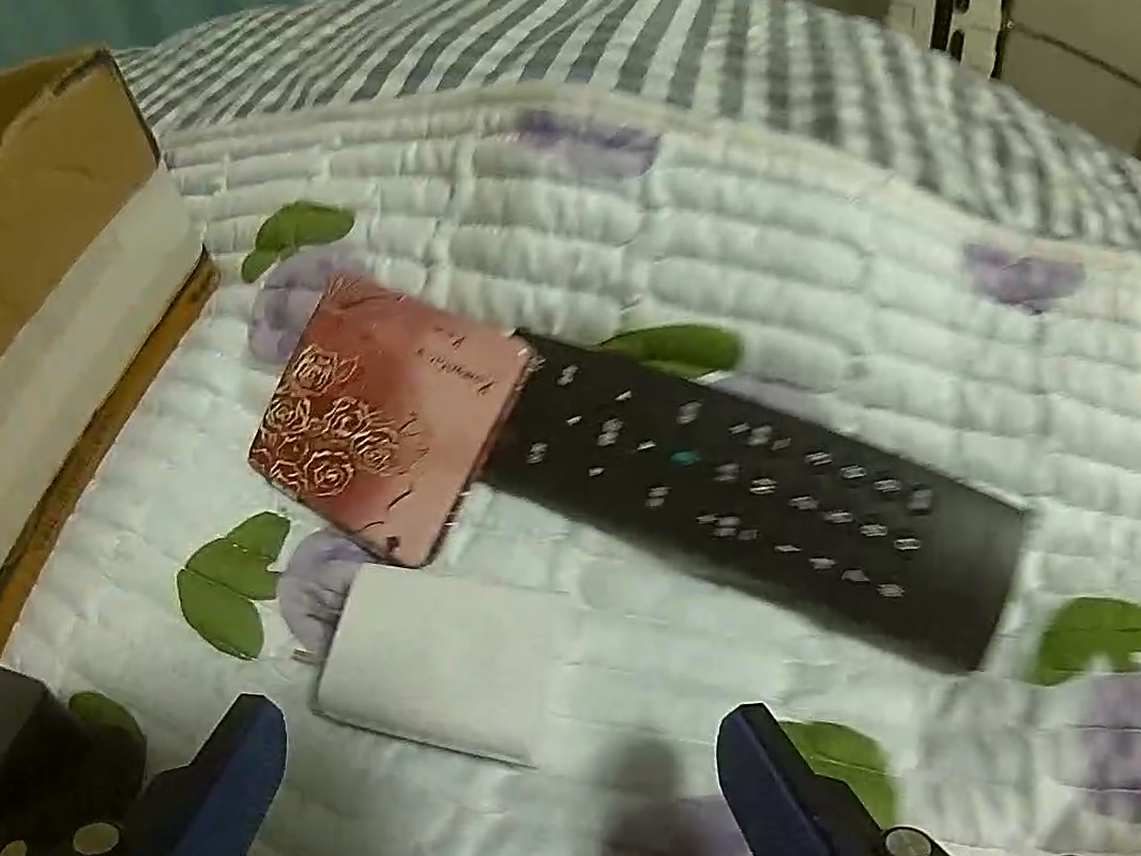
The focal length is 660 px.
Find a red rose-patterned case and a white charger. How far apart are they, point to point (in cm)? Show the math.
Red rose-patterned case: at (388, 431), depth ≈ 17.4 cm
White charger: at (441, 667), depth ≈ 14.6 cm
Difference in the image plane ≈ 5.9 cm
Depth difference = 17.4 - 14.6 = 2.8 cm
Distance = √(difference in the image plane² + depth difference²) = √(5.9² + 2.8²) = 6.5 cm
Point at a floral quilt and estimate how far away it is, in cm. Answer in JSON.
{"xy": [933, 271], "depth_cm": 15.0}
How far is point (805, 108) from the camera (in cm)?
18.3
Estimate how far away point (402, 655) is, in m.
0.148
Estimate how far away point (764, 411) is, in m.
0.152
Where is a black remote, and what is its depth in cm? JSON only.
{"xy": [762, 495], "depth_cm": 14.7}
